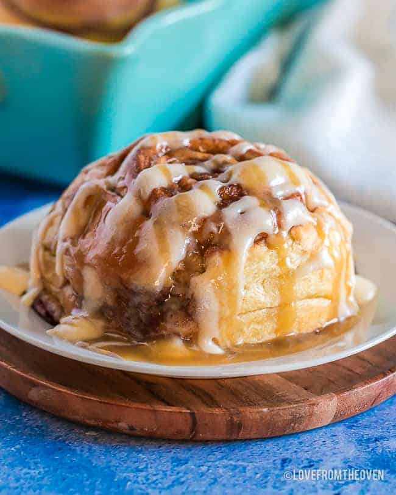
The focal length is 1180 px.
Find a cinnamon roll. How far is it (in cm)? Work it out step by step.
Position in the image: (196, 244)
Opposite edges: (35, 242), (350, 247)
Size in the image = sqrt((350 - 35)^2 + (247 - 242)^2) = 315 px
True size: about 10.0 cm
Depth = focal length * true size / size in the image = 1180 * 10.0 / 315 = 37.5 cm
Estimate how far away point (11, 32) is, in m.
0.489
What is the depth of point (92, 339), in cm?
36.9
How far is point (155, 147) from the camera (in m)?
0.393
